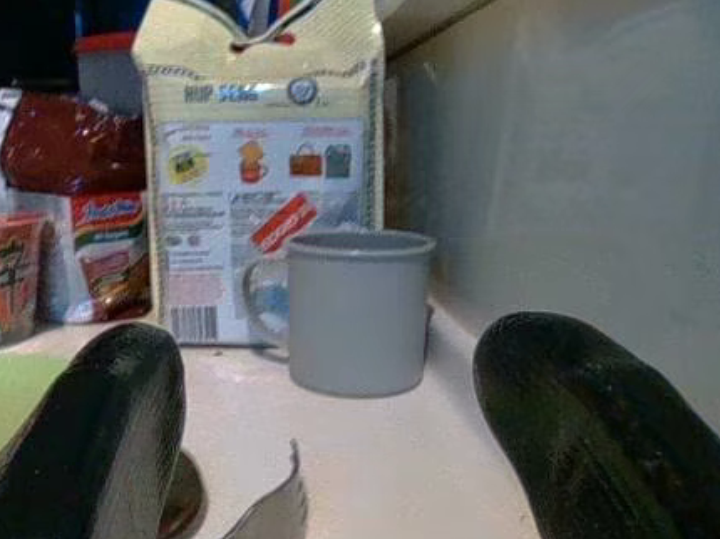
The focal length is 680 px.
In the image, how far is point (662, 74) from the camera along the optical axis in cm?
19.1

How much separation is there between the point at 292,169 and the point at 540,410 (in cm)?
34.2

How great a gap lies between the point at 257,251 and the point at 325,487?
0.194 meters

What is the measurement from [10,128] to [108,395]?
48.9 centimetres

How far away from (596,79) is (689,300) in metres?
0.082

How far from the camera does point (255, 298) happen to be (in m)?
0.428

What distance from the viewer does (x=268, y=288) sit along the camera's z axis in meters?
0.427

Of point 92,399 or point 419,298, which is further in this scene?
point 419,298

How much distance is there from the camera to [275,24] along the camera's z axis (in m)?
0.458

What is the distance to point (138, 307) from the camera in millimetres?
512

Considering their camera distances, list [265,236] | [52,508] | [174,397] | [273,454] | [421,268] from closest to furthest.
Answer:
[52,508] → [174,397] → [273,454] → [421,268] → [265,236]

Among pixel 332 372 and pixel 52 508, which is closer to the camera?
pixel 52 508

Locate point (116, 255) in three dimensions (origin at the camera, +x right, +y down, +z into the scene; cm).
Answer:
(-18.0, -1.0, 48.3)

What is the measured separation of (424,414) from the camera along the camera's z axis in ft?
1.117

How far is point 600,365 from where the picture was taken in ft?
0.268

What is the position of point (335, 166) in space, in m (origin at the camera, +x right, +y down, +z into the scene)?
(-0.015, -0.062, 0.414)

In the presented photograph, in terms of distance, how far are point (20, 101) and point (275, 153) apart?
229mm

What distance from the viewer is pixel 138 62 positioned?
1.346 ft

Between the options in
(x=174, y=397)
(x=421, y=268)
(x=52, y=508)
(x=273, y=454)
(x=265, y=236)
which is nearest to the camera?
(x=52, y=508)

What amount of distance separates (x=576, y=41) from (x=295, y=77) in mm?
204

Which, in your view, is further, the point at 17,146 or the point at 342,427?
the point at 17,146

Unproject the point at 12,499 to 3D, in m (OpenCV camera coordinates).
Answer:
(-0.032, 0.021, 0.058)

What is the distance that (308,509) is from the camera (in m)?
0.246
